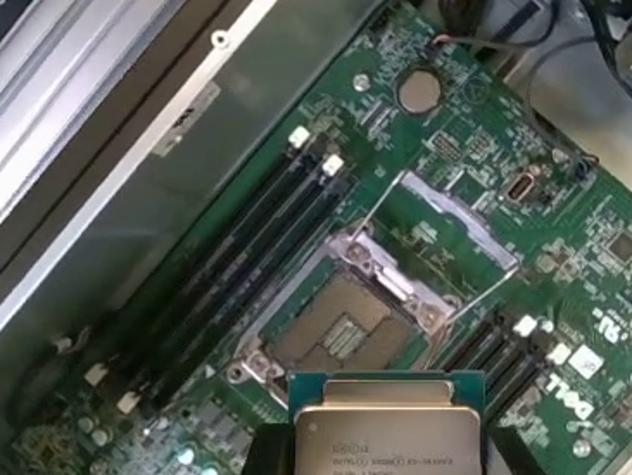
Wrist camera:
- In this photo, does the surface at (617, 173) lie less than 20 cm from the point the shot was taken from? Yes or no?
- no
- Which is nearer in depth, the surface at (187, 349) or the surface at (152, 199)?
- Comparing the surface at (187, 349) and the surface at (152, 199), the smaller distance from the camera belongs to the surface at (152, 199).
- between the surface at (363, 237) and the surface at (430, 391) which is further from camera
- Given the surface at (363, 237) and the surface at (430, 391), the farther one from the lens is the surface at (363, 237).
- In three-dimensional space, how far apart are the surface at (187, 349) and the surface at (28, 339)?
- The surface at (187, 349) and the surface at (28, 339) are 8.5 cm apart.
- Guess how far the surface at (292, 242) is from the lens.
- The surface at (292, 242) is at a depth of 32.7 cm.
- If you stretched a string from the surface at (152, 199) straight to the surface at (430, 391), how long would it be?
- Measured point to point, the surface at (152, 199) and the surface at (430, 391) are 15.3 cm apart.
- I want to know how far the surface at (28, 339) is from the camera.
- Relative to the camera, the surface at (28, 339) sits at a depth of 26.4 cm.
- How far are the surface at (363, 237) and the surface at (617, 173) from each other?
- In the real scene, the surface at (363, 237) and the surface at (617, 173) are separated by 13.2 cm, point to point.
